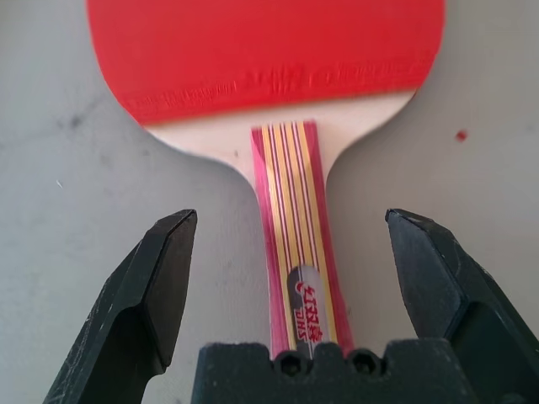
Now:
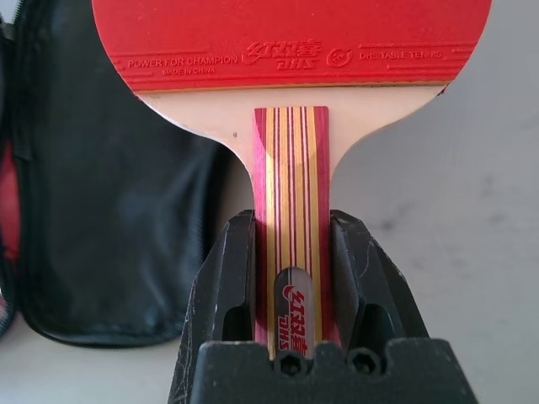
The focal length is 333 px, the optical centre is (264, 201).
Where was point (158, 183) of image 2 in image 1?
out of view
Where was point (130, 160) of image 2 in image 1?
out of view
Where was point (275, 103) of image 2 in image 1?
moved
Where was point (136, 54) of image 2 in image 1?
moved
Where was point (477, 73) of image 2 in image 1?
out of view
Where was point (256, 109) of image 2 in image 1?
moved
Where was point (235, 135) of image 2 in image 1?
moved
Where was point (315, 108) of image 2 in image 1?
moved
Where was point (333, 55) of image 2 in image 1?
moved
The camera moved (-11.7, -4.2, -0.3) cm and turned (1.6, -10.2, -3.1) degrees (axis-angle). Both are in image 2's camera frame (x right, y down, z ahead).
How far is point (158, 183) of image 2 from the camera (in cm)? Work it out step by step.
Match in image 1: out of view, so can't triangulate
Depth: about 19.2 cm
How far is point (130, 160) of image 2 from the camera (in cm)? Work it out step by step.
Match in image 1: out of view, so can't triangulate
Depth: about 20.1 cm
